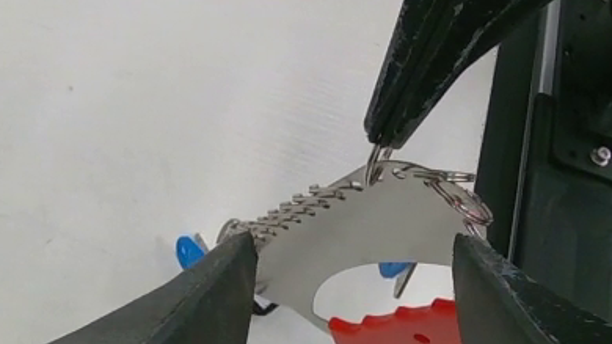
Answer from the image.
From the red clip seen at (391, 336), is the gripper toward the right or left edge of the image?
Left
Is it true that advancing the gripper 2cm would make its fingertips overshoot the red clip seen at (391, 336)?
Nope
